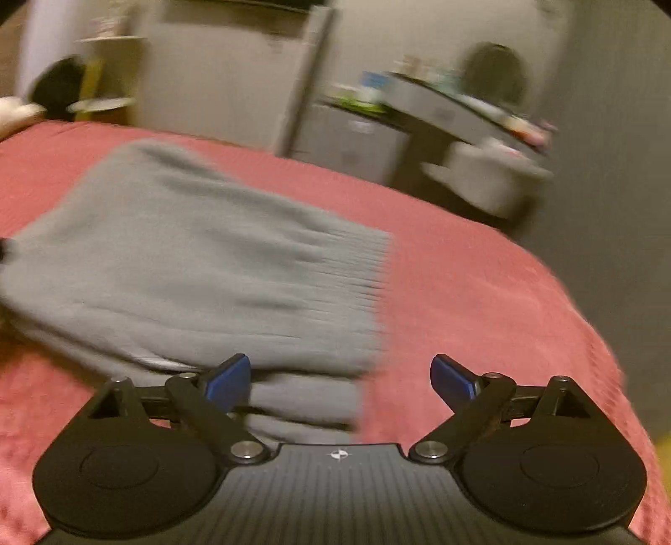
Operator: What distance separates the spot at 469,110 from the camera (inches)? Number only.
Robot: 46.2
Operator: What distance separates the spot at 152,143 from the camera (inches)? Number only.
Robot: 10.7
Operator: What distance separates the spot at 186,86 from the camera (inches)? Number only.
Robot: 55.6
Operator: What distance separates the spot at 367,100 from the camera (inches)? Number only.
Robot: 55.5
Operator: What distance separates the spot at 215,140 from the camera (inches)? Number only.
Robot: 64.9
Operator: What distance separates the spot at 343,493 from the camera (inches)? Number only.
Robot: 1.8
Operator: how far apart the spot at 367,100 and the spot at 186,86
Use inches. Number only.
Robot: 42.4
